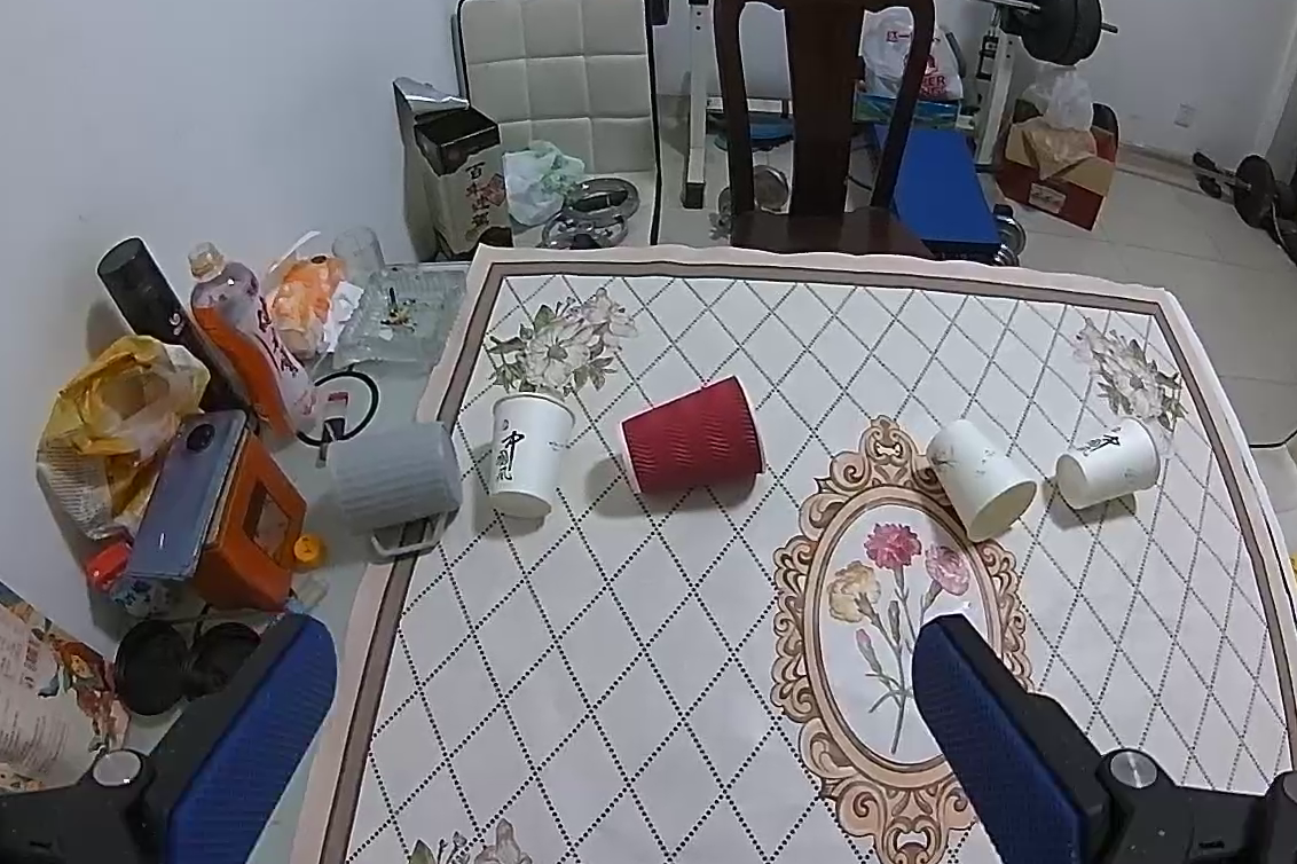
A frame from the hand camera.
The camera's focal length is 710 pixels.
Prompt: If the robot picked up the red ribbed paper cup @ column 700, row 439, which horizontal direction would it need to carry it to reach the box @ column 1075, row 196? Format: JSON
Response: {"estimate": "right"}

Prompt: Hey, the place where the box @ column 1075, row 196 is: how would the white cup @ column 980, row 476 have to move to get there, in the camera's left/right, up/down and forward/back? I need it in mm. Count right and down and forward as positive. Format: JSON
Response: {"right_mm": 1204, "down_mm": -758, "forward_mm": 1362}

Prompt: Is the red ribbed paper cup @ column 700, row 439 slimmer than 44 mm? Format: JSON
Response: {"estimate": false}

